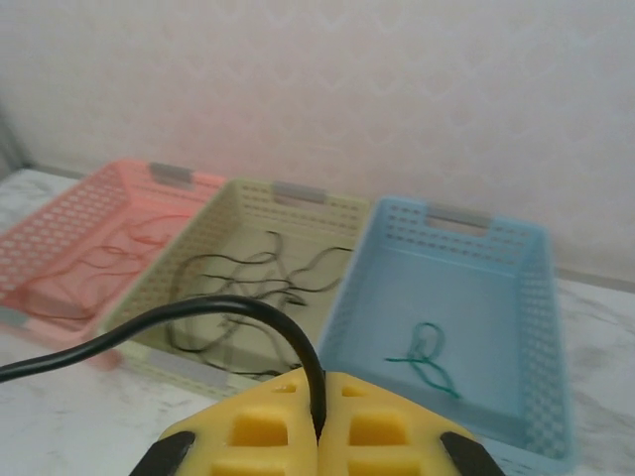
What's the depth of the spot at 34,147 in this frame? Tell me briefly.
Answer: Depth: 771 mm.
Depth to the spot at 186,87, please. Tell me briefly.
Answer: Looks like 556 mm.
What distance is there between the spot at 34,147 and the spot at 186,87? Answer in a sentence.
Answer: That's roughly 434 mm.
